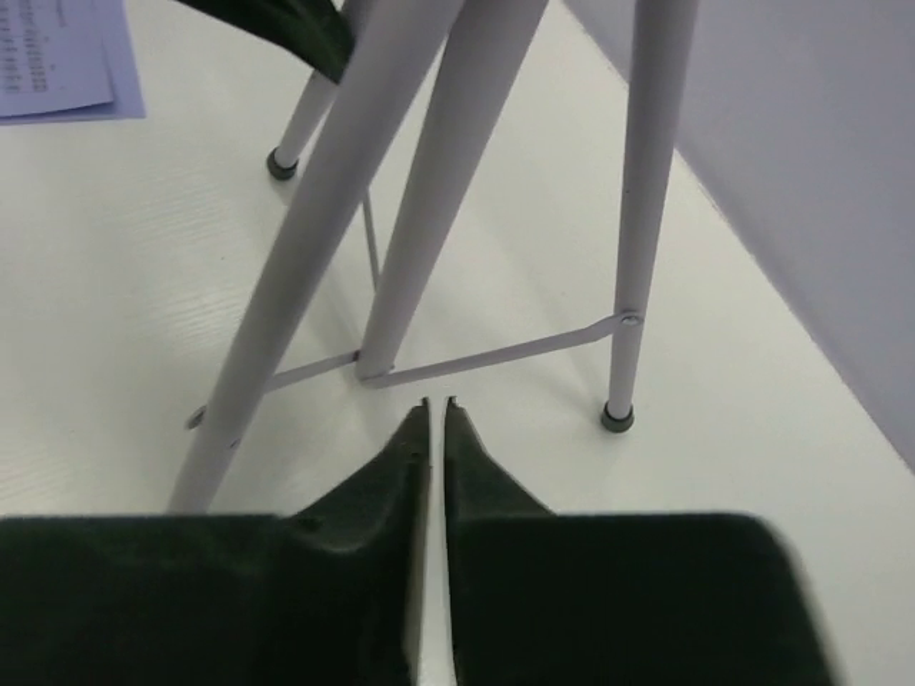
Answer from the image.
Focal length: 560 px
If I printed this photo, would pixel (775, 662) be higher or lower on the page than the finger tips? lower
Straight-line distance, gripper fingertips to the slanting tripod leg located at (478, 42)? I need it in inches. 3.7
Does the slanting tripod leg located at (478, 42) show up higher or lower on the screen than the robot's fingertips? higher
